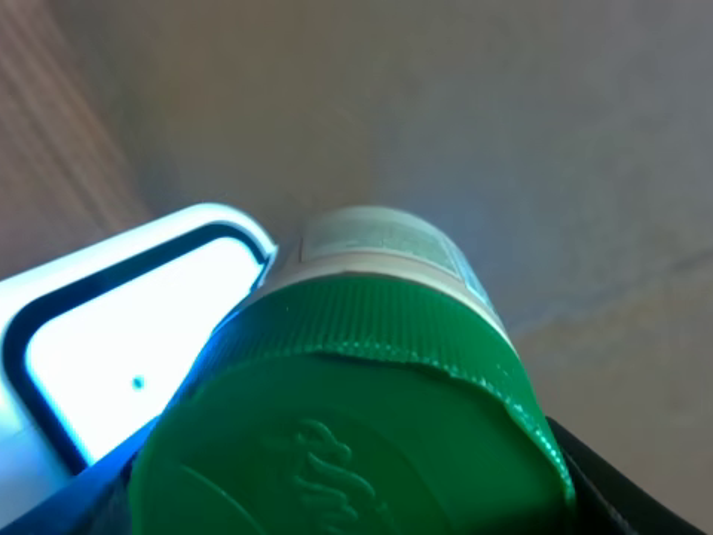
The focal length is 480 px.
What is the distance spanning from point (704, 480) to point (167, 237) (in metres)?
0.213

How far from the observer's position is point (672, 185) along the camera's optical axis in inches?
6.40

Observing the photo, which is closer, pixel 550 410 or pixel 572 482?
pixel 572 482

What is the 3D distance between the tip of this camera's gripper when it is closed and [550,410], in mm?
134

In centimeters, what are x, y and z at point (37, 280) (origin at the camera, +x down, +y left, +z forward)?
(0.3, 7.7, 11.7)

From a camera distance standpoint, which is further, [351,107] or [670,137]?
[351,107]

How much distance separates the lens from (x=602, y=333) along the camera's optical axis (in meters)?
0.184

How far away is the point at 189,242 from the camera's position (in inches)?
5.77

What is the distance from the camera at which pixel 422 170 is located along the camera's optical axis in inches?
7.84

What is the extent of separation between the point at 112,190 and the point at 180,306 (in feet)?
0.416

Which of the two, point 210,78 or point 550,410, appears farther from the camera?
point 210,78

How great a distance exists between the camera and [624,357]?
0.597 feet

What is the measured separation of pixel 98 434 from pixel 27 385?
0.019 m

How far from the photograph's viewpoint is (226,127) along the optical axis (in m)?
0.237

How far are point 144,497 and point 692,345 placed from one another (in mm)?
185

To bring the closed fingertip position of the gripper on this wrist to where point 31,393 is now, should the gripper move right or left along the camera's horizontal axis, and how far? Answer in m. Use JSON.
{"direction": "left", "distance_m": 0.075}

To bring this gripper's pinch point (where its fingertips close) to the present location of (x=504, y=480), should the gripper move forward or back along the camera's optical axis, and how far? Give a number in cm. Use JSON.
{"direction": "back", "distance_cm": 3.5}

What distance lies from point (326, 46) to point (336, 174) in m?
0.054

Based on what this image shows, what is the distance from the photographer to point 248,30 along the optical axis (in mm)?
220

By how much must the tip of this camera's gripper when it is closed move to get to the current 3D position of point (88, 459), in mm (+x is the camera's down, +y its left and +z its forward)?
(10, 64, 17)

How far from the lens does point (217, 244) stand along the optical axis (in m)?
0.154

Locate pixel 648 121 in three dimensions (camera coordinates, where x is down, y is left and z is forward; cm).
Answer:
(-5.0, -10.0, 16.2)

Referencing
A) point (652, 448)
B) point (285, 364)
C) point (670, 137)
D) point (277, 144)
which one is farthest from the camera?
point (277, 144)

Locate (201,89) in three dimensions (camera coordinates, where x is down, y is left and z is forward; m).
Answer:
(-0.088, 0.077, 0.238)

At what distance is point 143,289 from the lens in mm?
134

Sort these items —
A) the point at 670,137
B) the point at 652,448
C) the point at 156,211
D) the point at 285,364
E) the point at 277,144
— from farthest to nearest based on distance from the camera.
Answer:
the point at 156,211 > the point at 277,144 > the point at 652,448 > the point at 670,137 > the point at 285,364
